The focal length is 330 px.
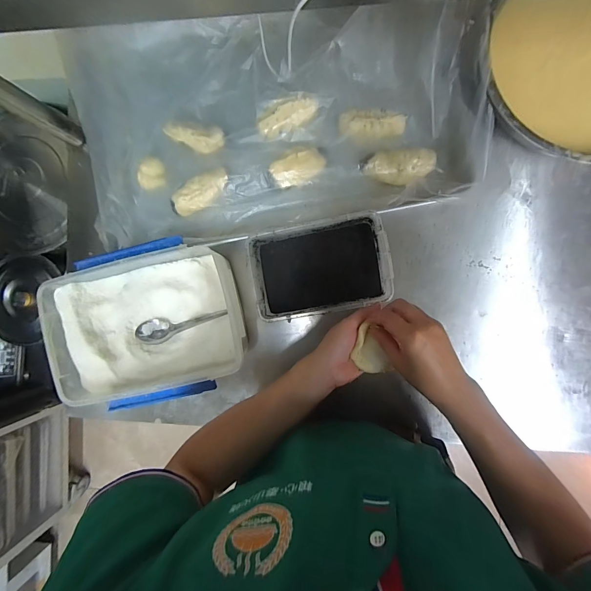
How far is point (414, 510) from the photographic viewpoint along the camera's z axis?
0.25m

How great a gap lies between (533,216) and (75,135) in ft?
2.58

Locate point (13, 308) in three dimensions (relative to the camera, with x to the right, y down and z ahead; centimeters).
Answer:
(-101.5, 4.8, 118.1)

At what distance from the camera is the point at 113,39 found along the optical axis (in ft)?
1.77

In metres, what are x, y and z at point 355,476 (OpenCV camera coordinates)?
(0.052, 0.156, 0.282)

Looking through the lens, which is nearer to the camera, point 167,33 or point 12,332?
point 167,33

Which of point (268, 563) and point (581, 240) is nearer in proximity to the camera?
point (268, 563)

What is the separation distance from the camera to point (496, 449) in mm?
346

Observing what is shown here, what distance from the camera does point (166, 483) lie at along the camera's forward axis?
0.31m

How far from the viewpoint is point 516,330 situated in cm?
52.6

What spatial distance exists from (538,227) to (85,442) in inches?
72.01

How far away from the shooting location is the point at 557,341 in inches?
20.39

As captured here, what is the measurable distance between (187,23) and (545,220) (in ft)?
2.17

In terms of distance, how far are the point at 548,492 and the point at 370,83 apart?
55.4 cm

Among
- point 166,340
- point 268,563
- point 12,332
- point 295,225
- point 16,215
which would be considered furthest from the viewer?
point 12,332

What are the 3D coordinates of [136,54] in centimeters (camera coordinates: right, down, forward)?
(-26.8, -40.6, 55.4)

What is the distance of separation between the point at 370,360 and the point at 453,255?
0.24 m

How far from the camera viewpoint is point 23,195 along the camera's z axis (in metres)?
1.09

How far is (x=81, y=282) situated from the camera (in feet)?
1.78

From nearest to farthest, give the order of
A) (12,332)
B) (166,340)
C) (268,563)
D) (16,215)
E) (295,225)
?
(268,563)
(295,225)
(166,340)
(16,215)
(12,332)

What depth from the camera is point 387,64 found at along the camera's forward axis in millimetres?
474

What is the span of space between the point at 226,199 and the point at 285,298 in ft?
0.63
